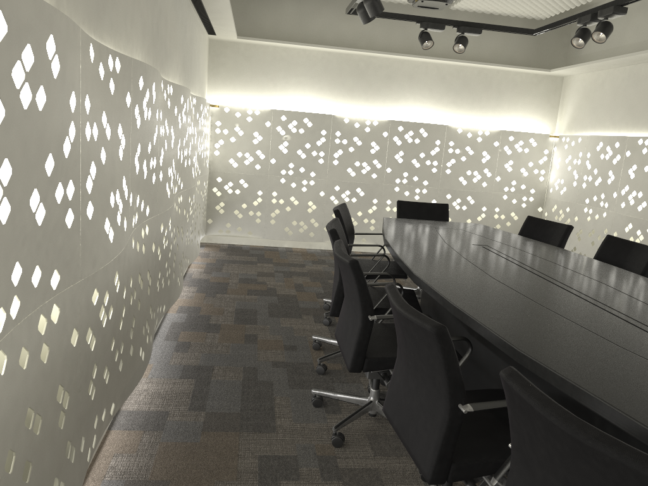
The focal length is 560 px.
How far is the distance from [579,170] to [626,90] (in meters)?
0.83

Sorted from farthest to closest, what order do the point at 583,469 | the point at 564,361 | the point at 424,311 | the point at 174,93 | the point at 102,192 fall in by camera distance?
the point at 424,311 > the point at 174,93 > the point at 102,192 > the point at 564,361 > the point at 583,469

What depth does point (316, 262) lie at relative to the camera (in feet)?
17.7

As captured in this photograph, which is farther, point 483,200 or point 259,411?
point 483,200

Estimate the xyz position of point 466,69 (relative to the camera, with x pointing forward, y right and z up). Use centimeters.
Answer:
(582, 148, 180)

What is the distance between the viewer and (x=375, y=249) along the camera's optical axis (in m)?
6.09

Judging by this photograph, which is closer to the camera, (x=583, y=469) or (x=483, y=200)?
(x=583, y=469)

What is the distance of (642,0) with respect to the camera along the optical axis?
4790 mm

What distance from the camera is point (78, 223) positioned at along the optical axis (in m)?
1.48

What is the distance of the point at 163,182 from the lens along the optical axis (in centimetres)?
278

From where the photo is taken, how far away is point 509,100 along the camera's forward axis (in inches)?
234

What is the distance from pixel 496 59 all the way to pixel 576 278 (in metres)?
3.93

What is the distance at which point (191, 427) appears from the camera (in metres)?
2.26

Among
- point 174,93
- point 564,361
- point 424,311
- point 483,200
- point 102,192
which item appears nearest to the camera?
point 564,361

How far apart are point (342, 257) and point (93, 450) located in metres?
1.09

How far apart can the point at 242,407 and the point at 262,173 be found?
3.48m

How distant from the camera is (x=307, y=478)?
6.54 ft

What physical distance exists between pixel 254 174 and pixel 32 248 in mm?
4472

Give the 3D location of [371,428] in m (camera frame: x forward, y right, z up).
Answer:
(2.38, 0.20, -0.79)

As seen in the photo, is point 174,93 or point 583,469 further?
point 174,93

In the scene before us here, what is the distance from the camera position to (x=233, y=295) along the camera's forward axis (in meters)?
4.08

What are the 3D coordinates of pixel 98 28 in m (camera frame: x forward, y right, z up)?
(1.75, -0.70, 0.67)

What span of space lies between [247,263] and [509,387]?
410 centimetres
